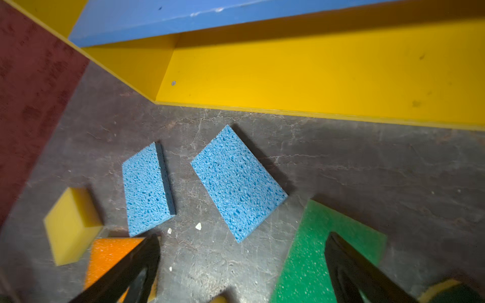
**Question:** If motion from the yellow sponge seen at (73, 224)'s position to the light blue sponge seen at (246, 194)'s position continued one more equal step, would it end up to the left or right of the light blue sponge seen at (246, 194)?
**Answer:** Right

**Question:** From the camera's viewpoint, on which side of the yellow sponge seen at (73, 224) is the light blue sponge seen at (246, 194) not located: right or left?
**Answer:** Left

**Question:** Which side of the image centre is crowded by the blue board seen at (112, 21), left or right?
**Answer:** Left

